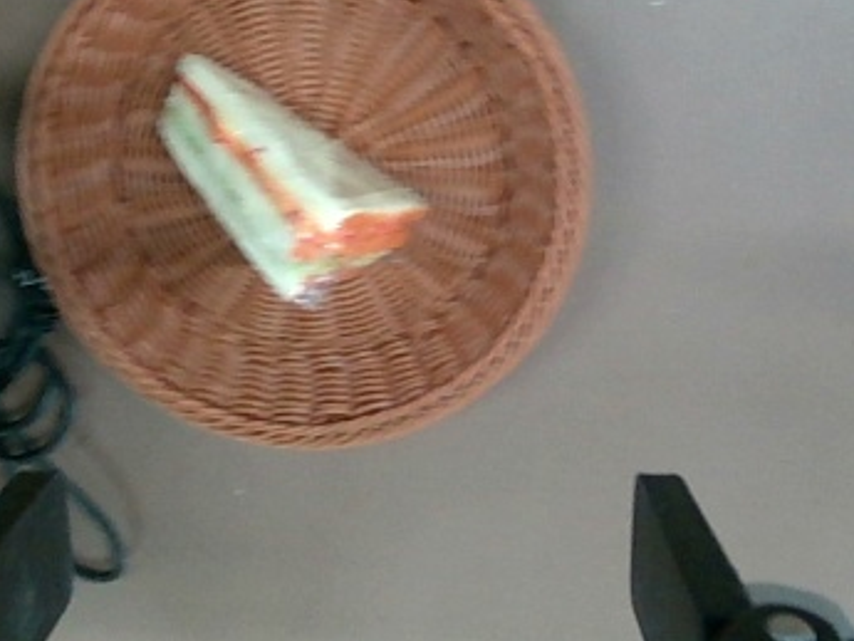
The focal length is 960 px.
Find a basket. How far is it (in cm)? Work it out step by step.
Position in the image: (474, 318)
Edge pixels: (18, 170), (585, 170)
Apparent size = 585 - 18 = 567 px
Real size ≈ 29.1 cm
Depth = focal length · real size / apparent size = 960 · 29.1 / 567 = 49.3 cm
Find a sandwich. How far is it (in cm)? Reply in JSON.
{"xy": [283, 179], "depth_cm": 44.2}
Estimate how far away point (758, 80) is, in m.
0.541
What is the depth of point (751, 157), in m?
0.551
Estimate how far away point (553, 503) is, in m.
0.600
